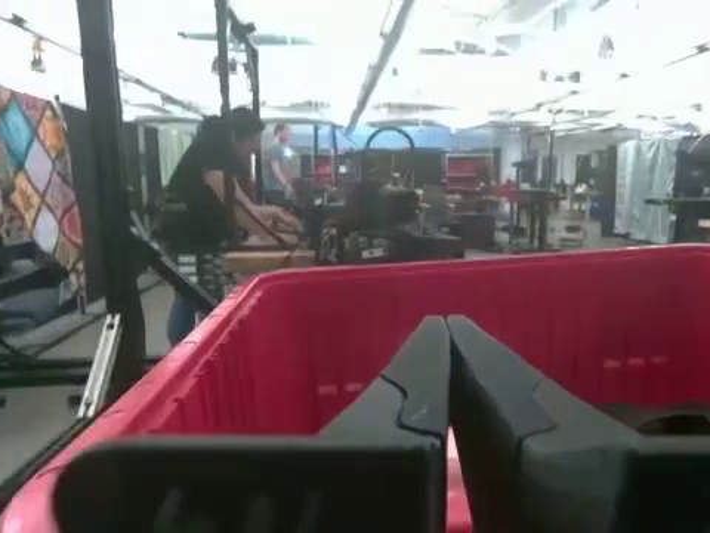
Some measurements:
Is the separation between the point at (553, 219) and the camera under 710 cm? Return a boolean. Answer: true
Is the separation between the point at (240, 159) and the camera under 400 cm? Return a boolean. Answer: true
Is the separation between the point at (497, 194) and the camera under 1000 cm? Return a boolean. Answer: true
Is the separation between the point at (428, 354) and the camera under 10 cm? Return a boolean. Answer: true
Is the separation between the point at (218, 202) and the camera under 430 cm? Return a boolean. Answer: true
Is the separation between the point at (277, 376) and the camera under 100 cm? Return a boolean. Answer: true
